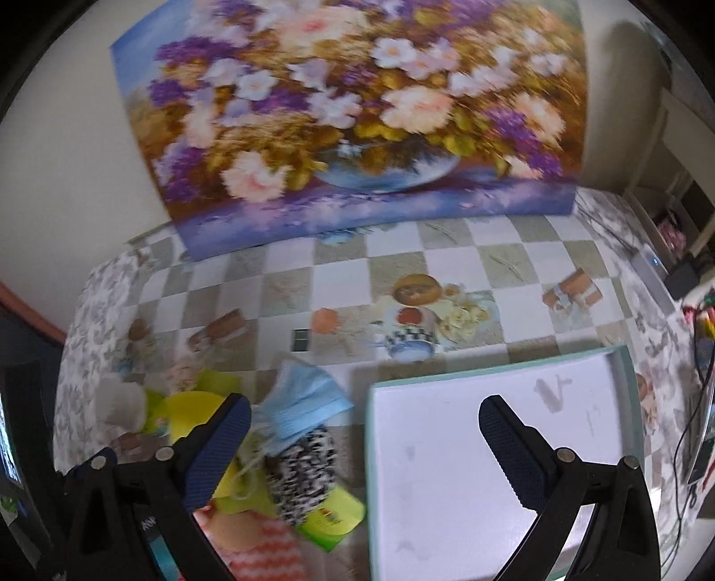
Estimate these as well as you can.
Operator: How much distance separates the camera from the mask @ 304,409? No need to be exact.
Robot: 22 centimetres
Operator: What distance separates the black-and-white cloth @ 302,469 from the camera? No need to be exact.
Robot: 19 centimetres
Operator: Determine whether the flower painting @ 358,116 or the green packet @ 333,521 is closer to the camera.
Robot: The green packet
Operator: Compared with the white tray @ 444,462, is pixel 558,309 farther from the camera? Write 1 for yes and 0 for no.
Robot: 1
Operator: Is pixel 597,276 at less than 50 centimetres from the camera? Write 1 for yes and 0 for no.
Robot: 1
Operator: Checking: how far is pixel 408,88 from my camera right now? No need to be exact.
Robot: 21 centimetres
